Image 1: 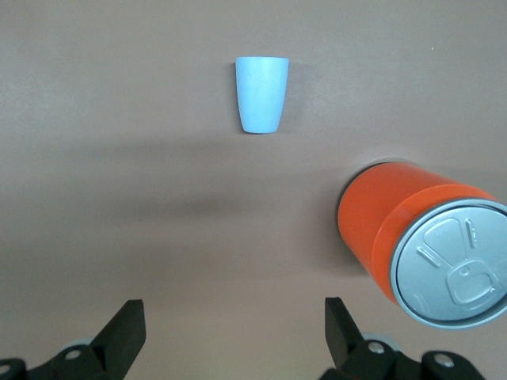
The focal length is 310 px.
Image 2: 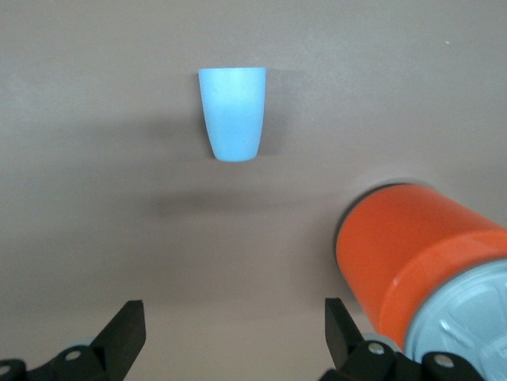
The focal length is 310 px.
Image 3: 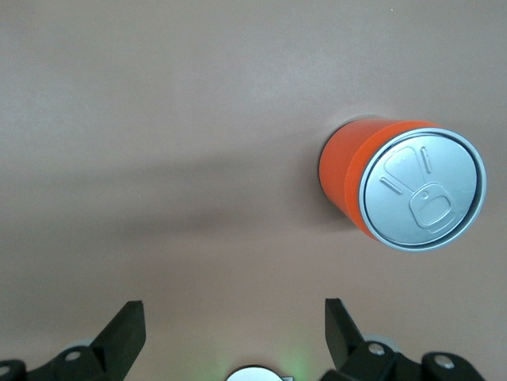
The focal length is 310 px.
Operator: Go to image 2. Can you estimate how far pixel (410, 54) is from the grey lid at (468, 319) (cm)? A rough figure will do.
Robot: 31 centimetres
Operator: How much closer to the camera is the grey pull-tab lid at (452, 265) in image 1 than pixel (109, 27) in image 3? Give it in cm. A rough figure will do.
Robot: 18 centimetres
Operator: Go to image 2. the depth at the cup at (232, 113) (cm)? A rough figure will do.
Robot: 34 centimetres
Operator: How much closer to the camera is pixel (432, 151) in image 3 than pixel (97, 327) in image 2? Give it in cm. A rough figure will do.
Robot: 12 centimetres
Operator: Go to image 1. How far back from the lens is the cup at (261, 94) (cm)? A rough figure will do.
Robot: 43 centimetres
